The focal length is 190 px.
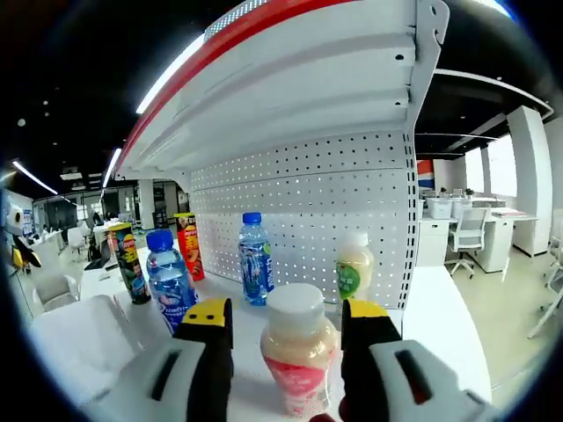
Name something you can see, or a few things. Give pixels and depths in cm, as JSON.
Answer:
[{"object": "pale milky drink bottle", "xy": [296, 350], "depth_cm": 9.8}, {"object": "green label", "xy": [354, 271], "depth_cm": 25.7}]

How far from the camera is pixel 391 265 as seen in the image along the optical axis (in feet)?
1.033

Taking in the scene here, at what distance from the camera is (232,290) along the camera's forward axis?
17.65 inches

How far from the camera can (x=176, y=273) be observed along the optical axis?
0.657 feet

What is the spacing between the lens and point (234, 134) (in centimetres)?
30.4

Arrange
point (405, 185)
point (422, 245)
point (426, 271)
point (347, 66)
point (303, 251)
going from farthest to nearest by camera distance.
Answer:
point (422, 245)
point (426, 271)
point (303, 251)
point (405, 185)
point (347, 66)

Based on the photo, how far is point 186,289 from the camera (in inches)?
8.17

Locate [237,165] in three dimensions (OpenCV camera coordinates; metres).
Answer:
(-0.139, -0.123, 0.476)

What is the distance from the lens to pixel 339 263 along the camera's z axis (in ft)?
0.903

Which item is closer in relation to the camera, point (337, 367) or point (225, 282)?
point (337, 367)

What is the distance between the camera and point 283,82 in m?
0.159

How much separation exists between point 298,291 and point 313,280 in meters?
0.305

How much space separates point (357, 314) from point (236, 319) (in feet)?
1.075

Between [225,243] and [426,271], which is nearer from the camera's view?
[225,243]

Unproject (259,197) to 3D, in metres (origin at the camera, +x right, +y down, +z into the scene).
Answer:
(-0.073, -0.034, 0.453)

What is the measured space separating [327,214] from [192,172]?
0.502 metres

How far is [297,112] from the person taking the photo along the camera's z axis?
0.241 m

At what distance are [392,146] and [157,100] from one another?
362 mm
